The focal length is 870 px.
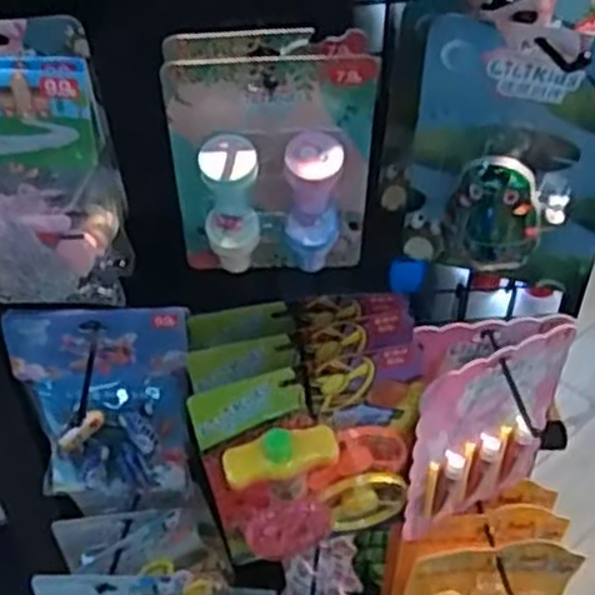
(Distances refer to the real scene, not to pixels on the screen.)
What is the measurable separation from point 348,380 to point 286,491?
0.296ft

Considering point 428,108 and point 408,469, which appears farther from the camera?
point 408,469

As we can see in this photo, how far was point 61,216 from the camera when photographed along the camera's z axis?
17.68 inches

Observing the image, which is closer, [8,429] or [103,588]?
[103,588]

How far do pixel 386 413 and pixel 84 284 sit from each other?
23.3 cm

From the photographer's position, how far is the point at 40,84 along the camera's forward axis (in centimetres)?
39.2

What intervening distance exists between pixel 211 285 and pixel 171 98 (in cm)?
22.0

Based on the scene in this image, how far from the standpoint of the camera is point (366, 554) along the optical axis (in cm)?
94.4

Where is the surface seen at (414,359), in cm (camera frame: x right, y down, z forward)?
(7.3, 3.9, 55.6)

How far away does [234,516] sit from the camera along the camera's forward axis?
24.54 inches

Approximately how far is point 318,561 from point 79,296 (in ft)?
1.348

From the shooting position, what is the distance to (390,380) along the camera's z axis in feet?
1.851

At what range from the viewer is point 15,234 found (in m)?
0.441

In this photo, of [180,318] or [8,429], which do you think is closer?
[180,318]

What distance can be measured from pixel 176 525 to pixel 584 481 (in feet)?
4.243

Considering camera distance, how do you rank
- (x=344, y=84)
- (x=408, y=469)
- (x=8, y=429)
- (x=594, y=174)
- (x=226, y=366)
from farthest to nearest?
(x=8, y=429), (x=408, y=469), (x=226, y=366), (x=594, y=174), (x=344, y=84)

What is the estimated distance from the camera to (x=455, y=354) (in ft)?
2.072

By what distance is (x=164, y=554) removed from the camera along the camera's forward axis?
2.387ft

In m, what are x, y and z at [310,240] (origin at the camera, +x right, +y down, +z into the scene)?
(0.006, -0.028, 0.432)

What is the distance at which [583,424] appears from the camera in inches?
78.90

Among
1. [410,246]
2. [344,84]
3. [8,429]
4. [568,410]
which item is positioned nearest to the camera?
[344,84]

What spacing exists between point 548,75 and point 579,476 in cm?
154.9

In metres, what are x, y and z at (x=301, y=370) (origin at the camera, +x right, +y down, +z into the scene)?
(0.002, 0.046, 0.546)
